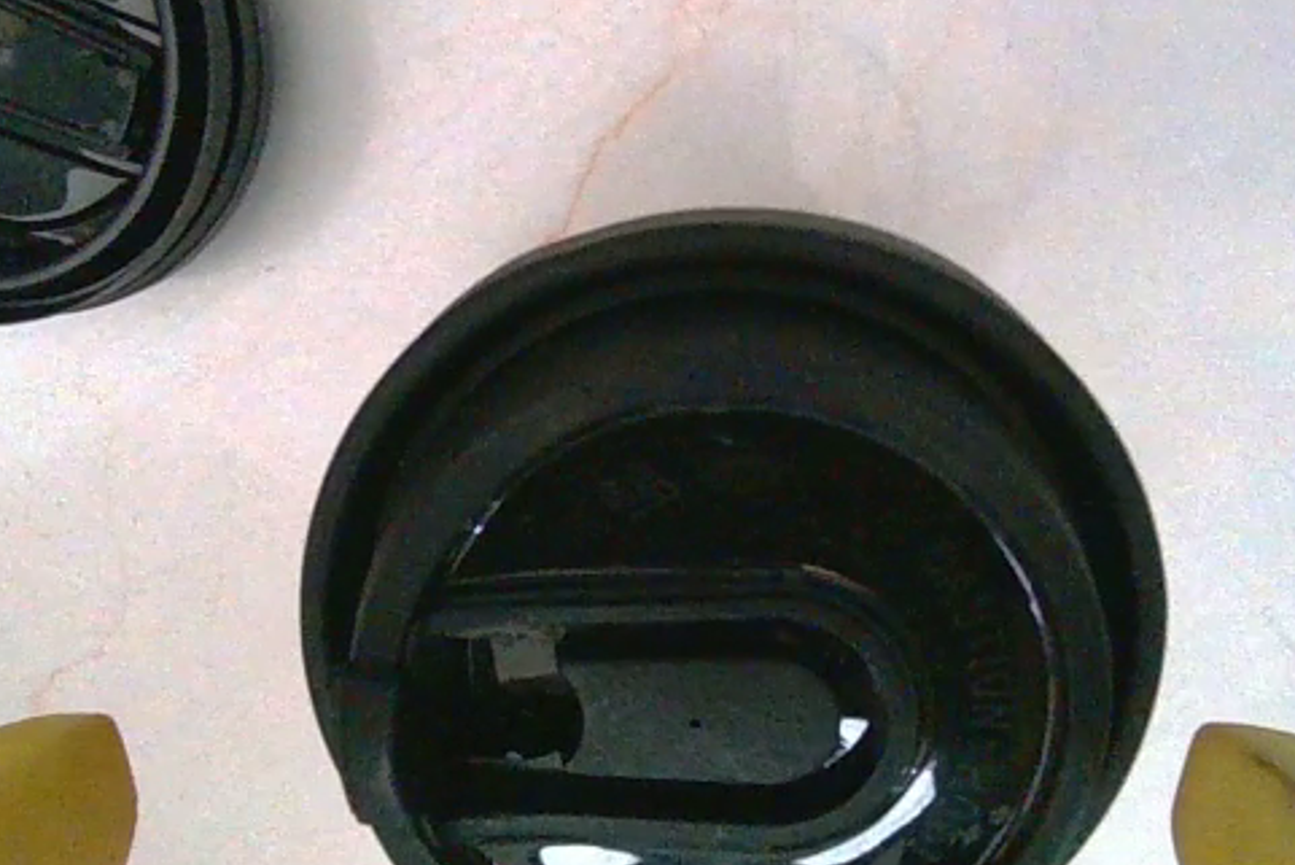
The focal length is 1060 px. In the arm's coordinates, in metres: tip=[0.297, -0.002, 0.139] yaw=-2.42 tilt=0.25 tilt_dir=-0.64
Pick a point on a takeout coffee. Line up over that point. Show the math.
Takeout coffee: at (728, 610)
Spot straight below the gripper: (658, 744)
Gap right in the image: about 0.006 m
Gap up in the image: about 0.015 m
Image right, in the arm's axes = (cos(yaw), sin(yaw)) = (cos(-2.42), sin(-2.42)) = (-0.751, -0.661)
Image up, in the arm's axes = (-sin(yaw), cos(yaw)) = (0.661, -0.751)
Move = gap right * image right + gap up * image up = 0.006 * (-0.751, -0.661) + 0.015 * (0.661, -0.751) = (0.005, -0.015) m
Goal = tip + move = (0.297, -0.002) + (0.005, -0.015) = (0.302, -0.017) m
Distance to move = sqrt(0.005^2 + (-0.015)^2) = 0.016 m
Lined up before moving (within 0.02 m)? 0.016 < 0.02, so yes
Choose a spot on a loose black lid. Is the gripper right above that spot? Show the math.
Loose black lid: at (14, 30)
Spot straight below the gripper: (658, 744)
Gap right in the image: about -0.117 m
Gap up in the image: about 0.075 m
Image right, in the arm's axes = (cos(yaw), sin(yaw)) = (cos(-2.42), sin(-2.42)) = (-0.751, -0.661)
Image up, in the arm's axes = (-sin(yaw), cos(yaw)) = (0.661, -0.751)
Move = gap right * image right + gap up * image up = -0.117 * (-0.751, -0.661) + 0.075 * (0.661, -0.751) = (0.137, 0.021) m
Goal = tip + move = (0.297, -0.002) + (0.137, 0.021) = (0.434, 0.019) m
Distance to move = sqrt(0.137^2 + 0.021^2) = 0.139 m
Lined up (within 0.02 m)? 0.139 >= 0.02, so no
